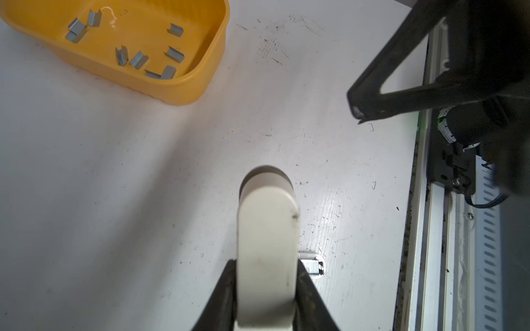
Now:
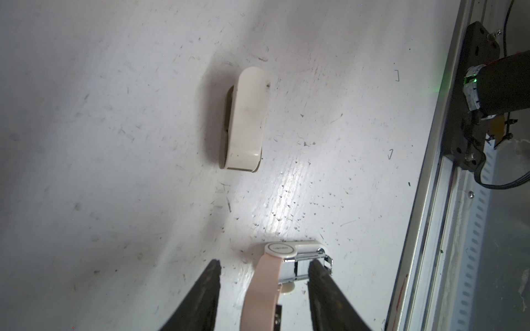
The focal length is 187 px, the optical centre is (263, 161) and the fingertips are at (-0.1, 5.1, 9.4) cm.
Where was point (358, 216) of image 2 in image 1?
[350, 235]
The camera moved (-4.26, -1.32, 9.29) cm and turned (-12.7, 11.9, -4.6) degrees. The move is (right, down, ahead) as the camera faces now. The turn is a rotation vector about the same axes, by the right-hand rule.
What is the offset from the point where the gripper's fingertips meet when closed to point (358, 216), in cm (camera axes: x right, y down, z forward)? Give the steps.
In image 1: (350, 235)
Lens distortion: small
With the camera's turn undone = (350, 235) rotated by (12.7, -11.9, 4.6) degrees = (299, 191)
Parallax in x = 299 − 358 = -59 px
Pixels from centre = 299 − 263 = 36 px
Depth = (focal length × move right − pixels from centre × move ahead) / parallax = (187 × (-4.26) − 36 × 9.29) / (-59) = (-796.62 − 334.44) / (-59) = -1131.06 / (-59) = 19.2 cm
Right of the camera ≈ 9.8 cm
Down from the camera ≈ 5.3 cm
From the fingertips = (right, down, depth) − fingertips = (9.8, 5.3, 19.2) − (-0.1, 5.1, 9.4) = (9.9, 0.2, 9.8) cm
Is that point where the fingertips would close? no
